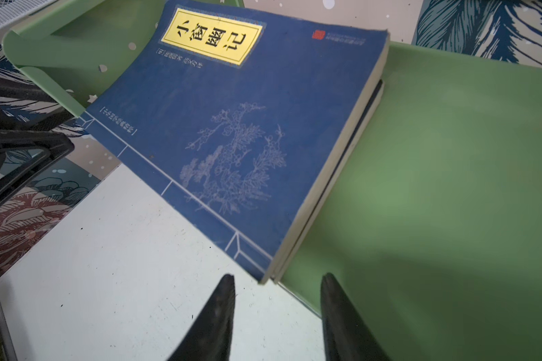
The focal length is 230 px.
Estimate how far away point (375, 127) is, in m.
0.152
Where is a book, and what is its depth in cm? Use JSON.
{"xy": [234, 115], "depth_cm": 13.1}
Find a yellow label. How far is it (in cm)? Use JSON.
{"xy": [220, 37], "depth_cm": 16.0}
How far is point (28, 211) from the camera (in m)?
0.523
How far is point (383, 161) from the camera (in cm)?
13.8
